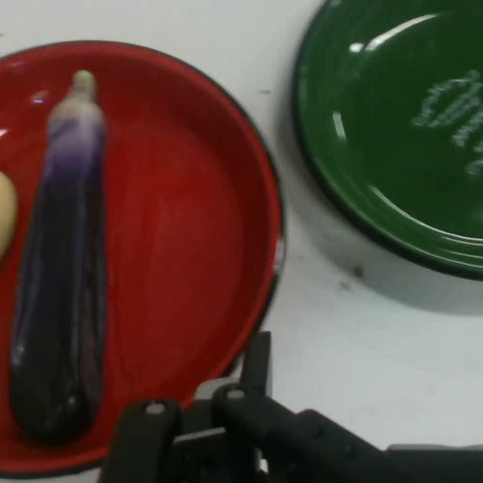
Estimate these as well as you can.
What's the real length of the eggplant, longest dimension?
Around 19.5 centimeters
